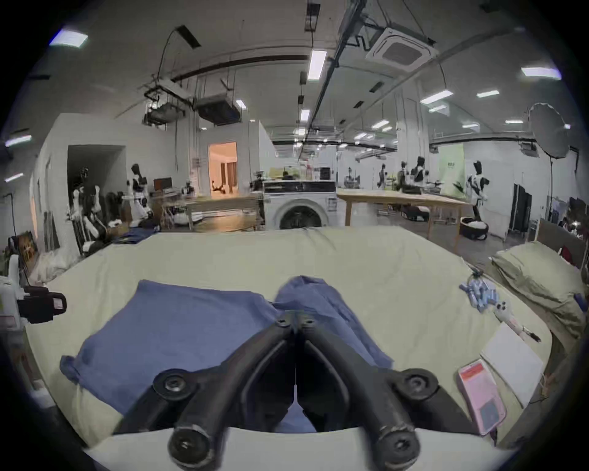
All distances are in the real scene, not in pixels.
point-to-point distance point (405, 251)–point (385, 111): 8.49 m
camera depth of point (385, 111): 5.82 m
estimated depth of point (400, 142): 5.16 m
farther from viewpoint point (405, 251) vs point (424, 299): point (405, 251)
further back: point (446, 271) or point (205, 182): point (205, 182)
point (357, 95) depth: 6.35 m
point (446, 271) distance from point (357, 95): 9.44 m
